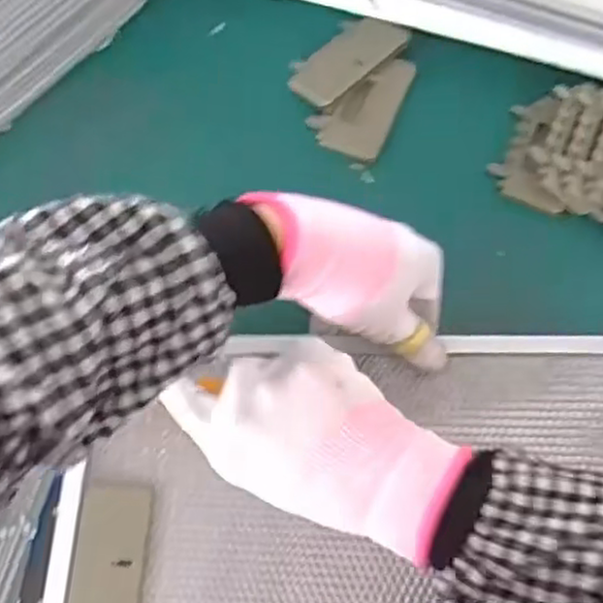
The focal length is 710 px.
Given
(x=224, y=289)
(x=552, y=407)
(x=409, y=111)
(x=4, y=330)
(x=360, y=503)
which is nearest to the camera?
(x=4, y=330)

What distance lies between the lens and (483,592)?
31.7 centimetres

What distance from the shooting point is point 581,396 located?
414mm

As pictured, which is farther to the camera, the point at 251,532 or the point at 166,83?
the point at 166,83

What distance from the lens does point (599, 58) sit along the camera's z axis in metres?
0.50

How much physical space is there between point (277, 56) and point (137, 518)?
0.35 meters

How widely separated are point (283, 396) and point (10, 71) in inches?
12.96

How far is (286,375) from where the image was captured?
0.35 metres

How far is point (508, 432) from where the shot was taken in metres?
0.41

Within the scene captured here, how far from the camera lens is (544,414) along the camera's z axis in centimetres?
41.5

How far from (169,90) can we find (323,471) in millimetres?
336

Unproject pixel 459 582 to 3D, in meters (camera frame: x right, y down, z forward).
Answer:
(0.071, 0.126, 0.313)

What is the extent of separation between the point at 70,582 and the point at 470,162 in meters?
0.39

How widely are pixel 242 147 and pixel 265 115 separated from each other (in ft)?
0.10

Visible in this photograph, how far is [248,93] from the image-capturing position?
54.4 cm

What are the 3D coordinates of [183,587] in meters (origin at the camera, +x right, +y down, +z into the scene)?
(-0.069, 0.168, 0.416)

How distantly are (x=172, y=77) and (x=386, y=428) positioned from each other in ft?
1.11

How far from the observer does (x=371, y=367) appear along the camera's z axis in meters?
0.43

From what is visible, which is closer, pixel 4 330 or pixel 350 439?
pixel 4 330

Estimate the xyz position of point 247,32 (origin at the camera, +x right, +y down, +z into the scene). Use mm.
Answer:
(-41, -208, 552)

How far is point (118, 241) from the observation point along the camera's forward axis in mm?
295

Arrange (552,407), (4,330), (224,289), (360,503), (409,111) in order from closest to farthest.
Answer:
(4,330), (224,289), (360,503), (552,407), (409,111)
